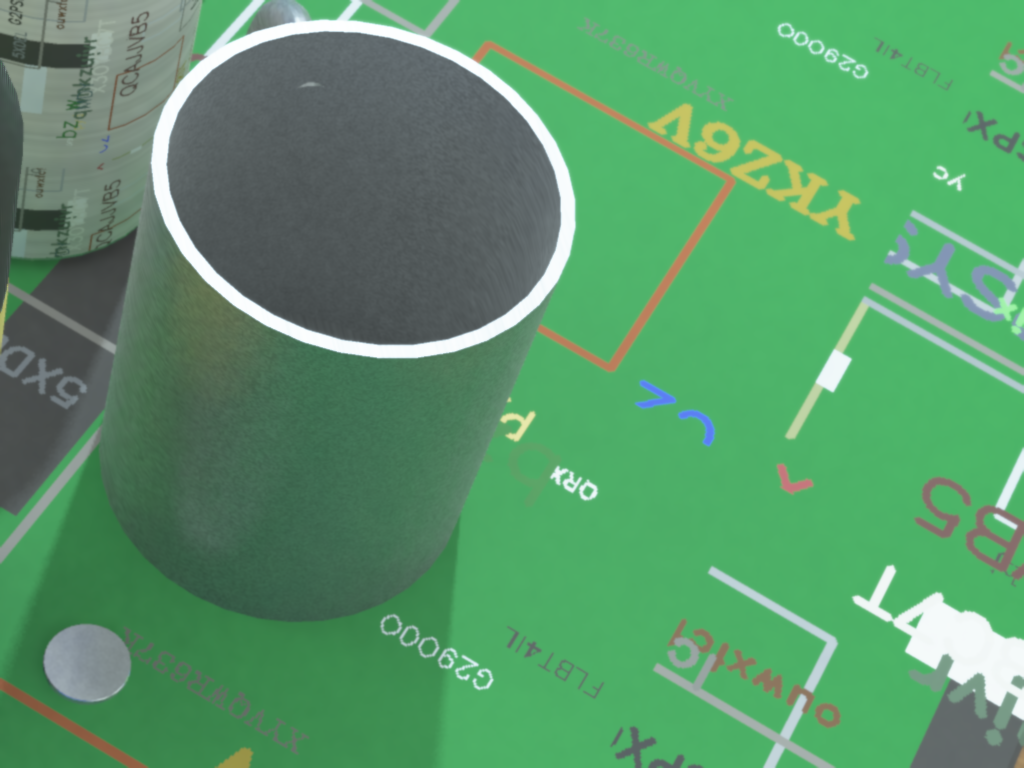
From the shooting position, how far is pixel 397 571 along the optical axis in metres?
0.575

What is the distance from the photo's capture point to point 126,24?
0.552 meters

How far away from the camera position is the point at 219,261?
1.954 ft

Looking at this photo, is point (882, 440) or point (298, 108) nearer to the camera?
point (298, 108)

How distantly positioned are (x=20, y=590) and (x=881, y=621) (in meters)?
0.217

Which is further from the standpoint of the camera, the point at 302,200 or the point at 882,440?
the point at 882,440

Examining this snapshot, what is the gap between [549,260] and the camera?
1.721ft

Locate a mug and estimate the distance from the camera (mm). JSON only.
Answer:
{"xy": [341, 243], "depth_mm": 600}

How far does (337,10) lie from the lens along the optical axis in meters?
0.694

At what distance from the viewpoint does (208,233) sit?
581 mm

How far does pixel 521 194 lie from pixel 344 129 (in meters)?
0.048

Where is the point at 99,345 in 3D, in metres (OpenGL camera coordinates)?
(-0.104, 0.010, -0.610)

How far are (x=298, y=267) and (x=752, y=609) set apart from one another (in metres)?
0.144

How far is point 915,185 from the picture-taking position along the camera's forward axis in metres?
0.710

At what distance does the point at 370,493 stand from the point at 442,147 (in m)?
0.085

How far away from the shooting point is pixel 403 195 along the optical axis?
580 millimetres

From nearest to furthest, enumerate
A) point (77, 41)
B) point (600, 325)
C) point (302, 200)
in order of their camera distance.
point (77, 41), point (302, 200), point (600, 325)

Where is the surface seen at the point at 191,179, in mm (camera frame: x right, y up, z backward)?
(-73, 47, -553)
